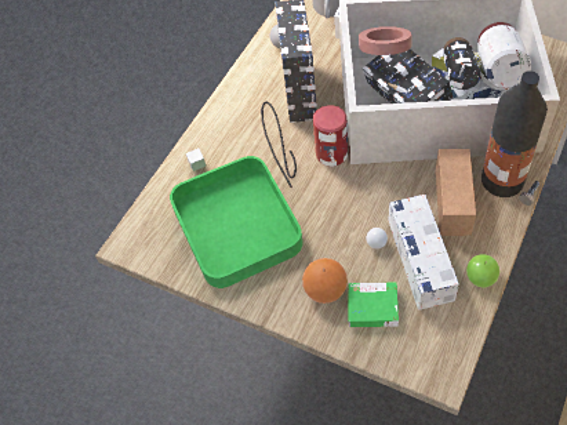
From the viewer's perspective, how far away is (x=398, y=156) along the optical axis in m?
1.563

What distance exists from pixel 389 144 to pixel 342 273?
29.8cm

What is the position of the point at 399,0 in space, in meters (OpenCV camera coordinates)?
(0.238, -0.439, 1.581)

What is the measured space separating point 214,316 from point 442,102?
3.307ft

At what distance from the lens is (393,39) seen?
157.7 cm

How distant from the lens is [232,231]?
4.988ft

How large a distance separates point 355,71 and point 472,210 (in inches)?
18.45

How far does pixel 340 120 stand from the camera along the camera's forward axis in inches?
58.64

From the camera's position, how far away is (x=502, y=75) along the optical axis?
146.0 centimetres

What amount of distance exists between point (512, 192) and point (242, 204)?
0.533 m

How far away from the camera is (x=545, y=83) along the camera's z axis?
1.454 m

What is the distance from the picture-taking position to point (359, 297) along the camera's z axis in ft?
4.589

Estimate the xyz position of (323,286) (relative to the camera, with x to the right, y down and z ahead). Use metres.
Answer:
(0.070, 0.129, 1.372)

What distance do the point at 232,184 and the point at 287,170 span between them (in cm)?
11.3

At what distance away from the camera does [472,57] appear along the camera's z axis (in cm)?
148.5

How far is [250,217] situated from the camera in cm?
153.3

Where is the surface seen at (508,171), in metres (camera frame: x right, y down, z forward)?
(0.424, -0.076, 1.435)
